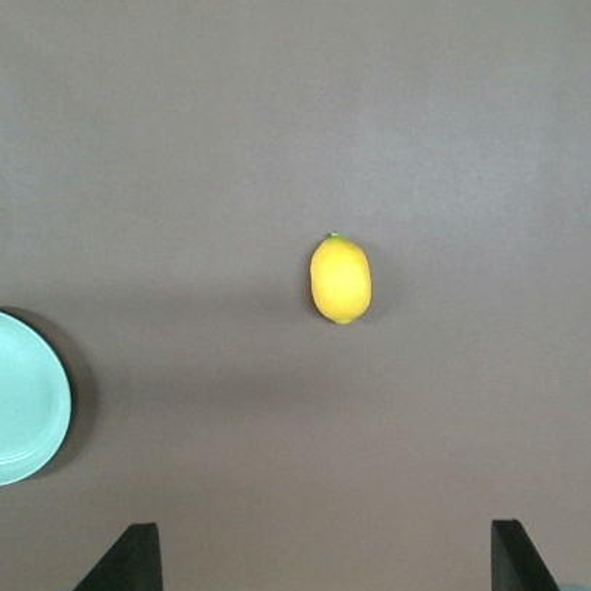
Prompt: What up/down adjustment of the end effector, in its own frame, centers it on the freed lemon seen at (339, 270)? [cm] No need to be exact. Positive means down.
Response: -7

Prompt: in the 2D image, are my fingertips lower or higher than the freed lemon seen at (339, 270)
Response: lower

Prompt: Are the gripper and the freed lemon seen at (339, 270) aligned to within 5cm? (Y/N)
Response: N

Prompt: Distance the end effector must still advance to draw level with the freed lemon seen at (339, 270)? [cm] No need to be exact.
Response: 39

